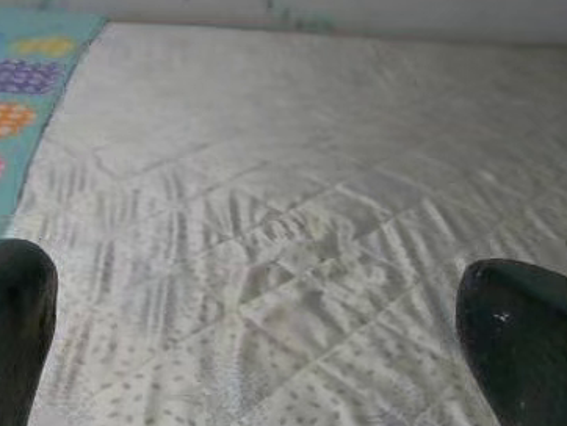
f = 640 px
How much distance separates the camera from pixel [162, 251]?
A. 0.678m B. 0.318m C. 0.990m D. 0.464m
A. 0.678m
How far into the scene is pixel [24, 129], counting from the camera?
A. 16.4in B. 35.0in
B. 35.0in
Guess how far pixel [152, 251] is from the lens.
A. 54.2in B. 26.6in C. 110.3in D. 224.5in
B. 26.6in
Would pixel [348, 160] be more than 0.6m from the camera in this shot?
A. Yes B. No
A. Yes
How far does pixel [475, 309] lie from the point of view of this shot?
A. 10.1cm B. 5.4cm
A. 10.1cm
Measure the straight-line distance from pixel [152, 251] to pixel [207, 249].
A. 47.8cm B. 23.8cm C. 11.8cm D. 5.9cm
D. 5.9cm
